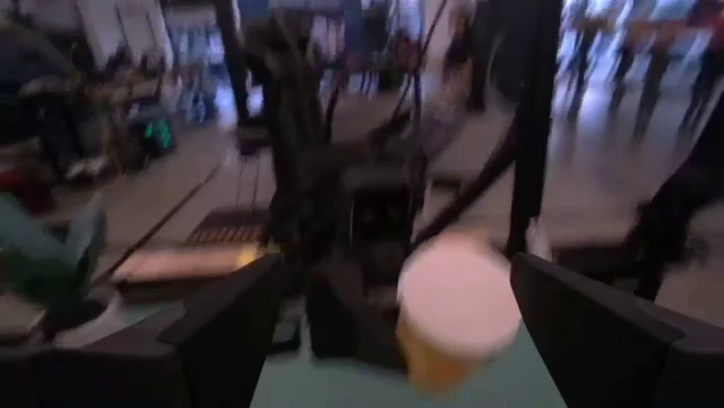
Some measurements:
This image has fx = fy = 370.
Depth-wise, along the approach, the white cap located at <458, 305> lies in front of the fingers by 0.012 m.
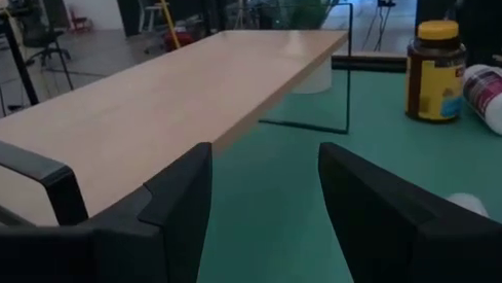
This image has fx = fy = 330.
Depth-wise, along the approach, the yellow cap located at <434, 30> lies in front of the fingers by 0.355 m.
